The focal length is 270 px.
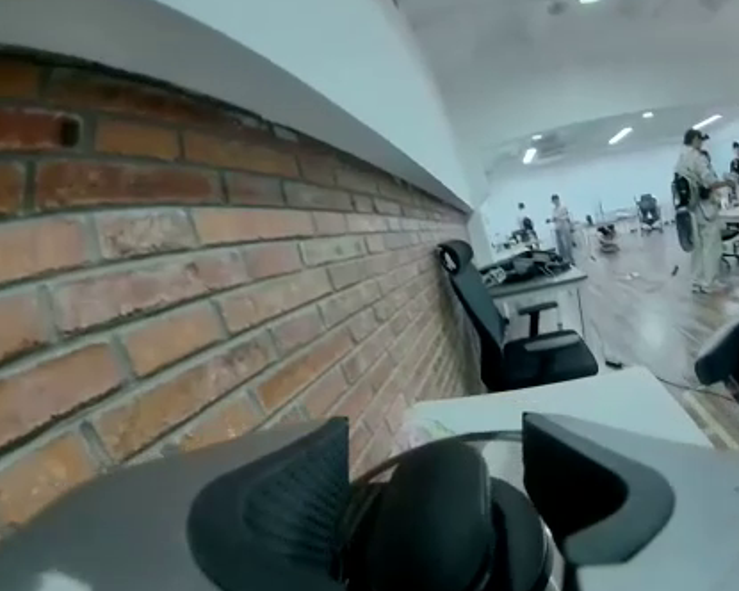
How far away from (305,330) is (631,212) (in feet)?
20.64

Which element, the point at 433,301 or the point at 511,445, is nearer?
the point at 511,445

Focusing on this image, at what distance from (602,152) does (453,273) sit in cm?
542.2

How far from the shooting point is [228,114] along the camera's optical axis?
1.213ft

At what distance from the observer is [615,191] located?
11.900ft

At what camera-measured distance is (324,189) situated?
57.4 centimetres

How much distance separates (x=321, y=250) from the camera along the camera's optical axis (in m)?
0.53

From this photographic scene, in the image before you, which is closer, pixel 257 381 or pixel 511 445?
pixel 257 381

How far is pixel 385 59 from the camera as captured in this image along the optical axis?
2.366 feet

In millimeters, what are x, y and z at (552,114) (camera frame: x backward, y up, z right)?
(-2062, 1970, 1838)

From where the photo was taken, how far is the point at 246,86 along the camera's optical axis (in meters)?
0.30

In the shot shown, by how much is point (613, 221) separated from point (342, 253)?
596.6cm

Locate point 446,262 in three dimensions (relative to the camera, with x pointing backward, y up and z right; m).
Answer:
(-1.250, 0.161, 0.365)

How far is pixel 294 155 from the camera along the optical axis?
0.50m

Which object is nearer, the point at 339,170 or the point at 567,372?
the point at 339,170

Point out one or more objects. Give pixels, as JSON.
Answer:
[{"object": "black lid knob", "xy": [438, 538]}]

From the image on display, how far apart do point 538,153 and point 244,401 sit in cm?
596.0

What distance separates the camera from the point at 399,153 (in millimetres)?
680
